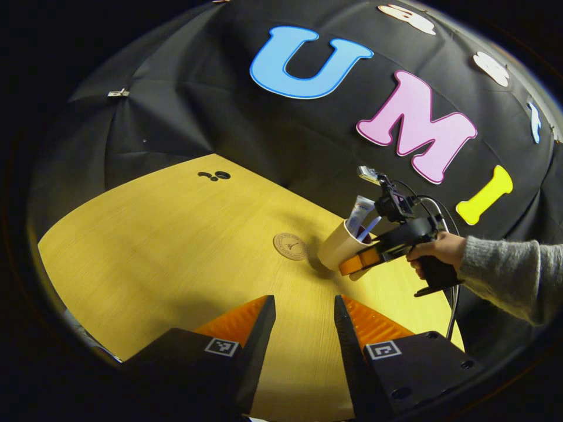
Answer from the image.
Judge whether point (x=421, y=320) lies more than 0.16m away from the camera. Return a boolean.
Answer:
true
Estimate how far from the lens point (x=386, y=138) is. I need it in meters.
Answer:
0.470m
Is point (x=181, y=244) more distant from the camera than 0.44m? Return a boolean.
Answer:
false
What's the range from the camera to point (x=280, y=349) (meters)?
Answer:
0.213m
How far into the scene is point (x=404, y=245), counting from the camera (meters)?
Answer:
0.242m
At what distance from the camera does point (x=417, y=239) appear (meters)?
Answer:
0.231m
Point (x=187, y=256) is less than 0.15m from camera, true? Return a boolean.
Answer:
false
